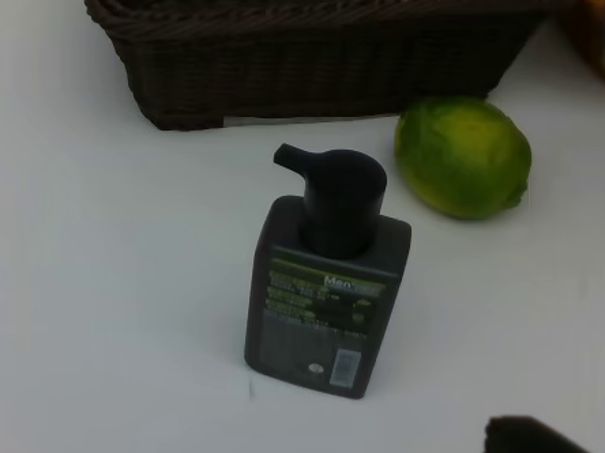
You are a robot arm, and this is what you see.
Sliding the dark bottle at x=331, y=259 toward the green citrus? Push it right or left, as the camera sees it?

right

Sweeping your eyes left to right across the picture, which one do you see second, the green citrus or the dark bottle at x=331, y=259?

the green citrus

